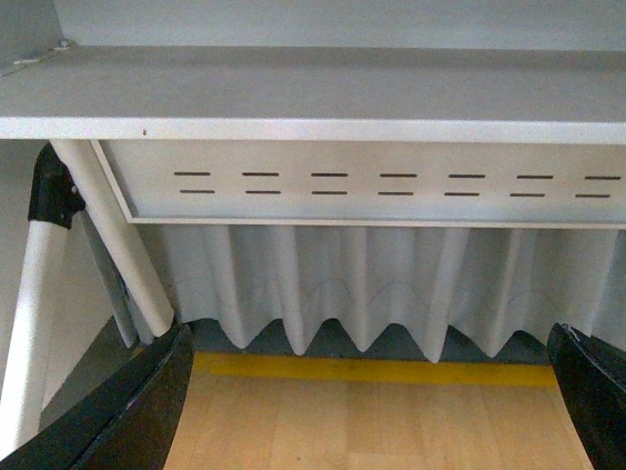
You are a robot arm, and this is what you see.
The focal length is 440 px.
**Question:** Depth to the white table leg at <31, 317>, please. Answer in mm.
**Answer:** 478 millimetres

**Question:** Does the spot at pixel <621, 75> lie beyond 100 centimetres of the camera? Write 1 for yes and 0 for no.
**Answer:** 0

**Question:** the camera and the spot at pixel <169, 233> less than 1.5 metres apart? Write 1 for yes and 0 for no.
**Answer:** 1

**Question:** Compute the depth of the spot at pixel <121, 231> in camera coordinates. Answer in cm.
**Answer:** 61.0 centimetres

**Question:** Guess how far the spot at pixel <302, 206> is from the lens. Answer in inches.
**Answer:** 23.4 inches

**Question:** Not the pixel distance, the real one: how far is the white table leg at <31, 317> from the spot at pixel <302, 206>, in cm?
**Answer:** 33.4 centimetres

